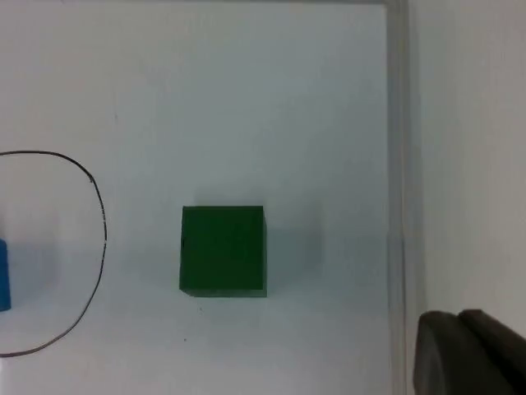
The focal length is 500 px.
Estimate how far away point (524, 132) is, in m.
0.361
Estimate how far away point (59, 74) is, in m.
0.400
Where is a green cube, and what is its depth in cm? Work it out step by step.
Location: (223, 239)
Endpoints: (181, 251), (265, 251)
Size in pixels = 265 - 181 = 84 px
True size ~ 5.0 cm
Depth = focal length * true size / size in pixels = 500 * 5.0 / 84 = 29.8 cm
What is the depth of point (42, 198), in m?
0.368
